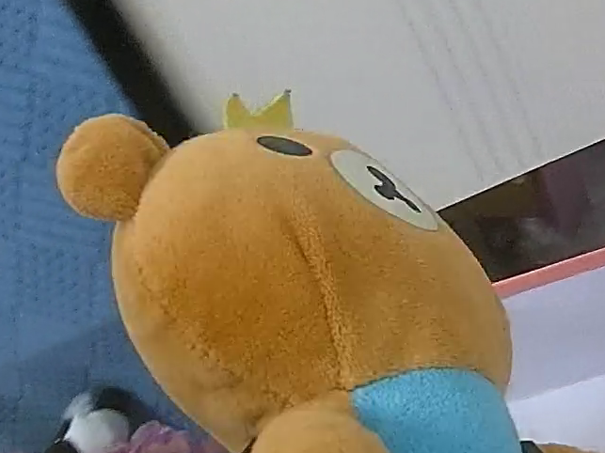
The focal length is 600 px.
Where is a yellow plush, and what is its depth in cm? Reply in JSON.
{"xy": [296, 299], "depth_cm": 11.5}
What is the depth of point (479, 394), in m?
0.120
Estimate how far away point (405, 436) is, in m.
0.109
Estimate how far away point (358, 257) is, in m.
0.120
